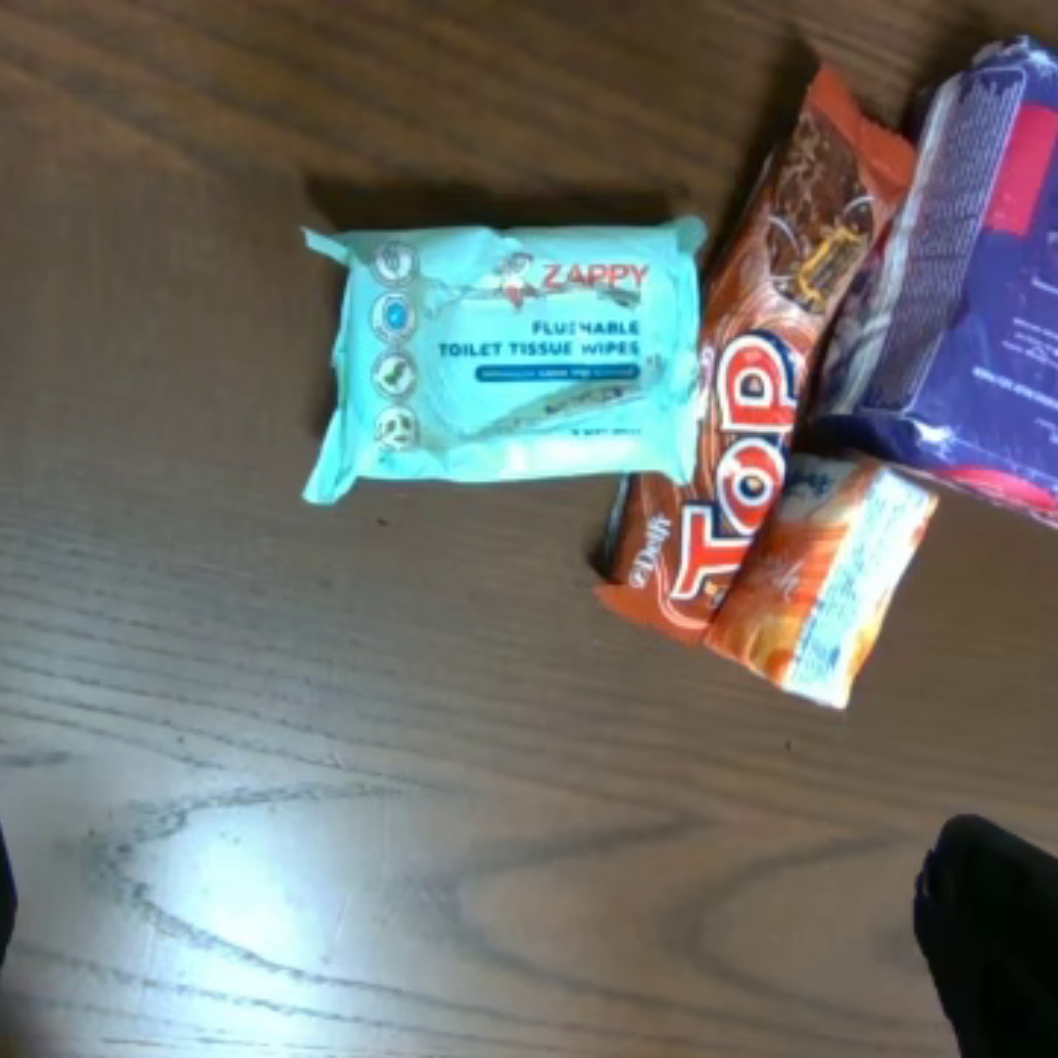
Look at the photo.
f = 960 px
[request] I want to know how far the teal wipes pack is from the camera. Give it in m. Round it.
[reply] 0.27 m
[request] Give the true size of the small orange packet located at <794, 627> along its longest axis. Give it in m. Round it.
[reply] 0.07 m
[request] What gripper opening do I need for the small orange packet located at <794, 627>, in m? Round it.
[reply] 0.04 m
